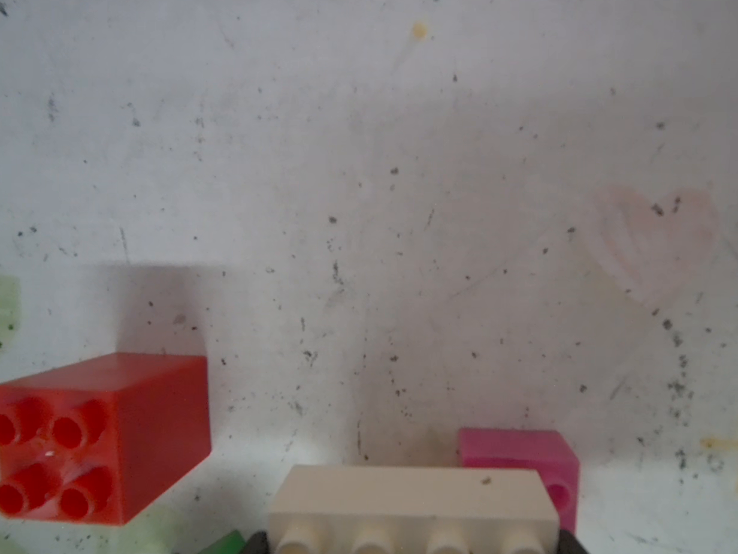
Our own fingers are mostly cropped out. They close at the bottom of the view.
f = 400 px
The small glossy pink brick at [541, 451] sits 43 mm from the gripper's fingertips.
